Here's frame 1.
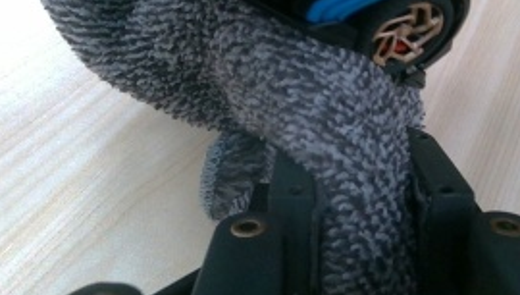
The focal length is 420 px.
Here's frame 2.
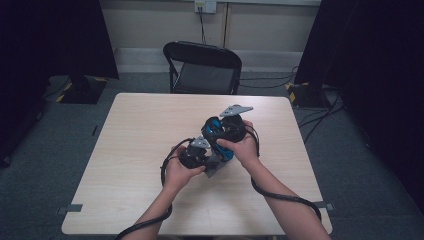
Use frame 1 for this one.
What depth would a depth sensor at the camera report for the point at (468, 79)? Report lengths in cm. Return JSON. {"estimate_cm": 19.4}
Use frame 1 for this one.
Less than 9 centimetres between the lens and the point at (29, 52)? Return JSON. {"estimate": false}
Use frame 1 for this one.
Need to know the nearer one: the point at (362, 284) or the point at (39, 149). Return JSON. {"estimate": "point at (362, 284)"}
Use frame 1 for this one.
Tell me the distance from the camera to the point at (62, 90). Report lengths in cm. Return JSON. {"estimate_cm": 18.0}
